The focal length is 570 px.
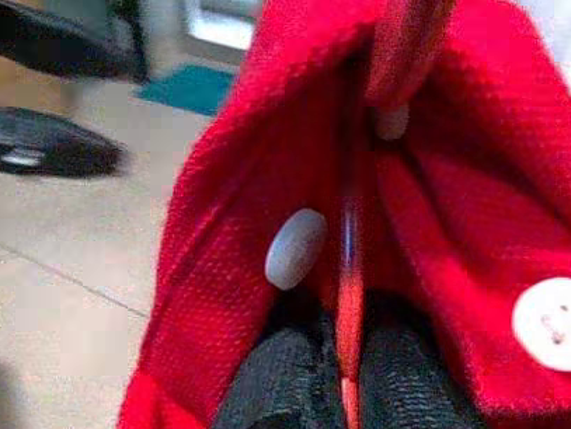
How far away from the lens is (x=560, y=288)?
0.214ft

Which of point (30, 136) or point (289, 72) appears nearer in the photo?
point (289, 72)

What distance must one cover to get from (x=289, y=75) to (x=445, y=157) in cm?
2.2

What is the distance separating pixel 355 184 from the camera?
7.7 cm

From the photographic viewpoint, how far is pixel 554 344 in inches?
2.51

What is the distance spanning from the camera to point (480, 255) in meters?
0.07

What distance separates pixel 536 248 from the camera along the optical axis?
0.219ft

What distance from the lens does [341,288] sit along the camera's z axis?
3.05 inches

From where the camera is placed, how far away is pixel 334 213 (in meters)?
0.08

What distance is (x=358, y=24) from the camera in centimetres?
6.3

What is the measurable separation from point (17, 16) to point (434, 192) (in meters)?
0.22

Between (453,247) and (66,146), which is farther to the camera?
(66,146)

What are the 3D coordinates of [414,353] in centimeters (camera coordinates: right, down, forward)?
(1.6, 1.7, 6.8)

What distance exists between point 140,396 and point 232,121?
0.04 meters

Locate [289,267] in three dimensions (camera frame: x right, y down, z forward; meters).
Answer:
(0.000, 0.007, 0.076)

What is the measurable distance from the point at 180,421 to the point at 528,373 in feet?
0.16

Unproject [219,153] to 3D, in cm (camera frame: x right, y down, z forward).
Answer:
(-0.8, -0.7, 7.0)

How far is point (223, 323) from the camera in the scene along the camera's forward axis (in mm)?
76

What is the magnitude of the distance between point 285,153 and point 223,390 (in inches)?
1.35

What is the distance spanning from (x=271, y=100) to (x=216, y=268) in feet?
0.08

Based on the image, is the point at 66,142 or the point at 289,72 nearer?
the point at 289,72
